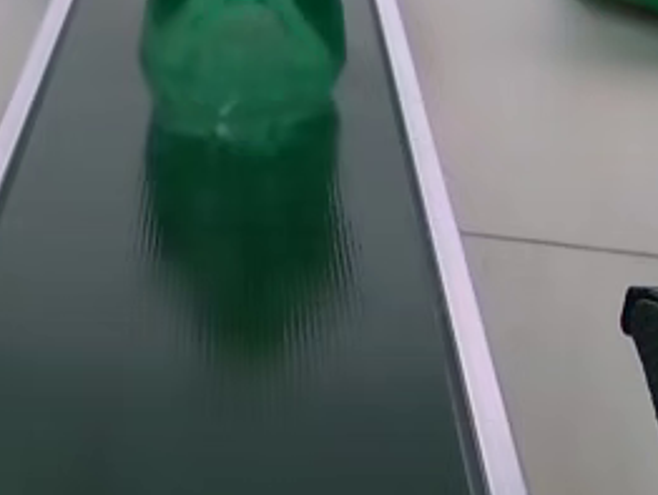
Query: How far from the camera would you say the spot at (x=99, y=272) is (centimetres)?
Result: 17.6
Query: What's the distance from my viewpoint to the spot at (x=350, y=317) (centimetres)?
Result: 17.1
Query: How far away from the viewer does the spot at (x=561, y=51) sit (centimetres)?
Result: 41.5
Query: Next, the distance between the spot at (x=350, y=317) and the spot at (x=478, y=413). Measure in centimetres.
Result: 2.9
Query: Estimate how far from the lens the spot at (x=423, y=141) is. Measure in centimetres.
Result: 22.1
